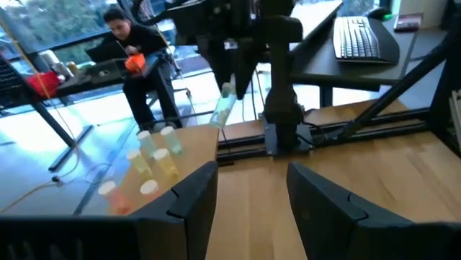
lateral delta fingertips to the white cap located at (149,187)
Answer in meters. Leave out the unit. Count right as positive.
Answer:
-0.141
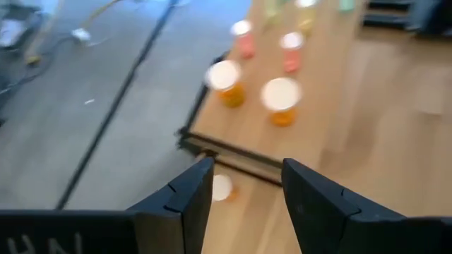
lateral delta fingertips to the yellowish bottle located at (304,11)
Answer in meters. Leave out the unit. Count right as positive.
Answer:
0.109
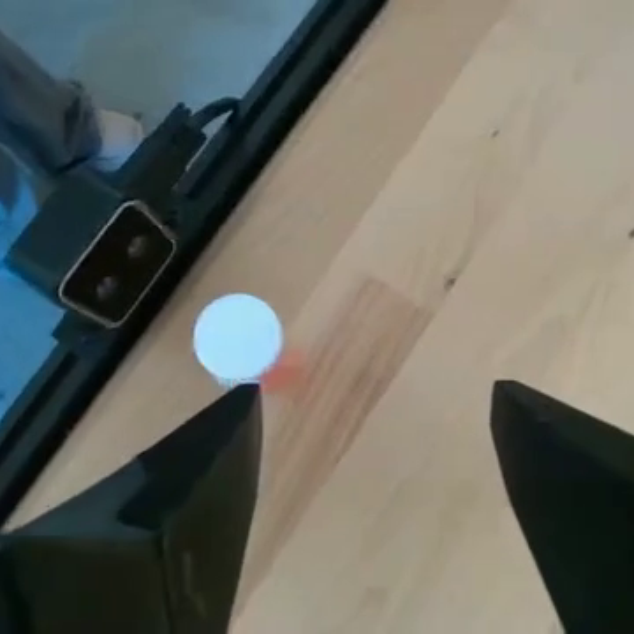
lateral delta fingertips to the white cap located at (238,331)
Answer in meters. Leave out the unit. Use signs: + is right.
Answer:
-0.038
